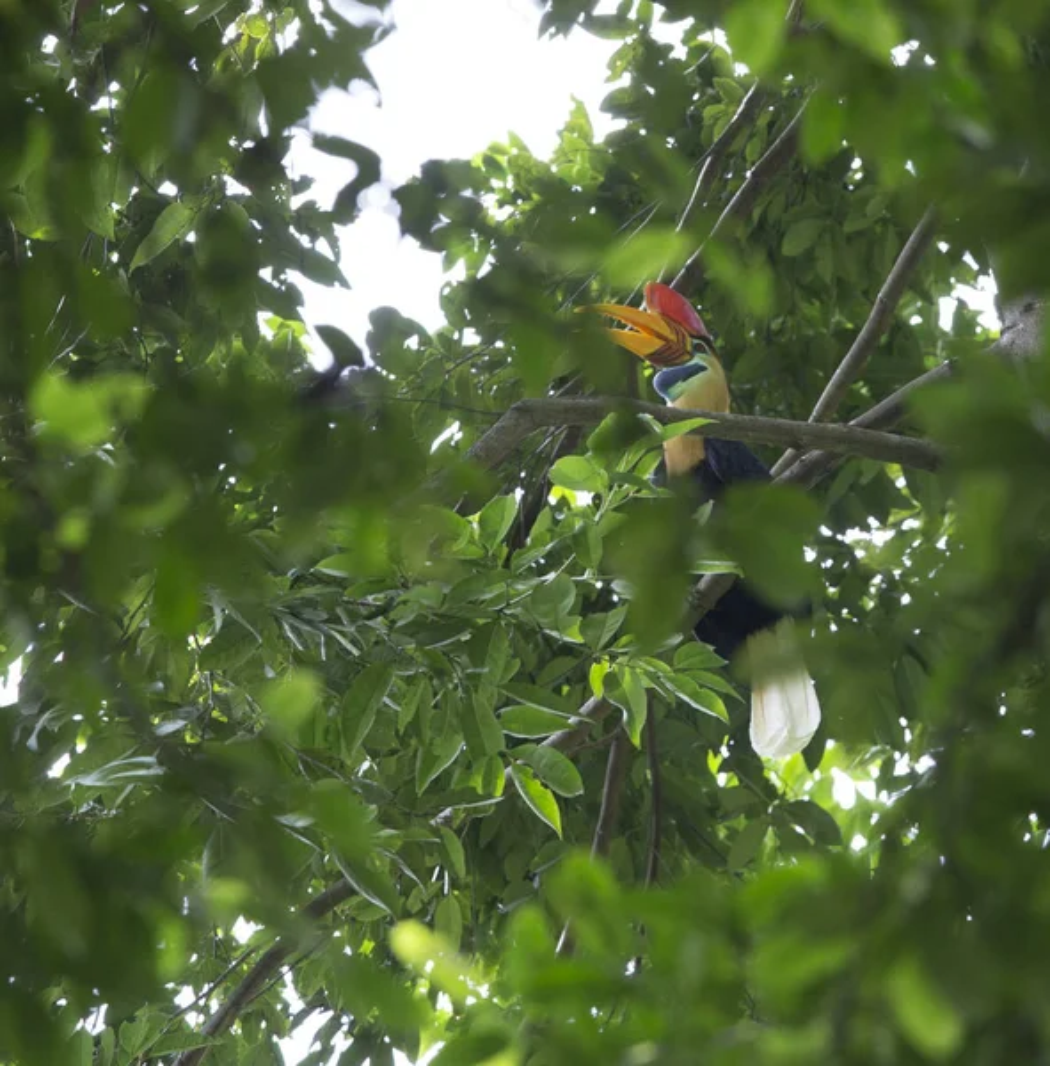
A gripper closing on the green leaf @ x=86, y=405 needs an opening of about 0.04 m.
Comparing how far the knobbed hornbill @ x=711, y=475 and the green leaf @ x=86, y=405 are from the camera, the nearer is the green leaf.
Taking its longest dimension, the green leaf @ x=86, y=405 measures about 0.08 m.
